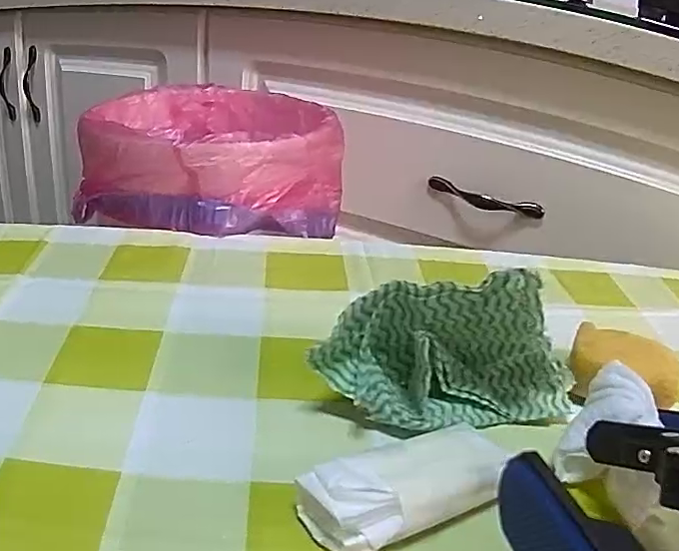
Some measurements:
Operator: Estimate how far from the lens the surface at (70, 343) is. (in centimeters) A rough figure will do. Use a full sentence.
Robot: The surface at (70, 343) sits 32 centimeters from the camera.
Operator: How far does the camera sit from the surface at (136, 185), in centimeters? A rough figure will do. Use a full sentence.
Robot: The distance between the lens and the surface at (136, 185) is 47 centimeters.
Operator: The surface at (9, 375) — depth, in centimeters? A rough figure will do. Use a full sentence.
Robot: In camera coordinates, the surface at (9, 375) has a depth of 29 centimeters.
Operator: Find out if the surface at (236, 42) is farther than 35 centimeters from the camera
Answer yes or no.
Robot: yes
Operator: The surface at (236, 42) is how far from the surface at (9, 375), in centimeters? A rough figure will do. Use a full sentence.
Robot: The Euclidean distance from the surface at (9, 375) to the surface at (236, 42) measures 53 centimeters.
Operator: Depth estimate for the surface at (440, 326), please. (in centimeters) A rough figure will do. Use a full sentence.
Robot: The surface at (440, 326) has a depth from the camera of 29 centimeters.
